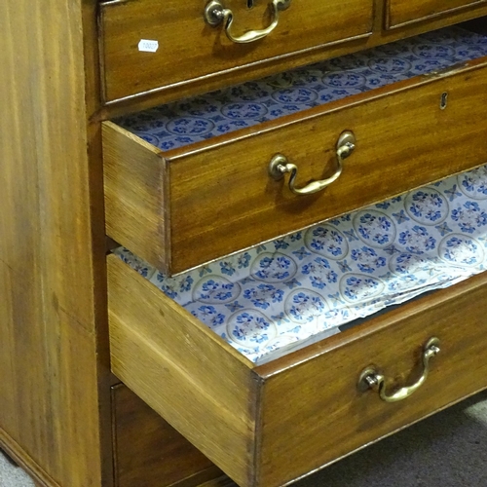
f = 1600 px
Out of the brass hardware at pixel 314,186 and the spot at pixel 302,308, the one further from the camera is the spot at pixel 302,308.
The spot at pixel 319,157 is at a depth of 1.9 m.
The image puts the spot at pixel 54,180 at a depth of 1.9 m.
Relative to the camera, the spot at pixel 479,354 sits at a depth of 2.0 m.
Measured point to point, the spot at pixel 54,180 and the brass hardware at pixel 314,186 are 0.3 m apart.
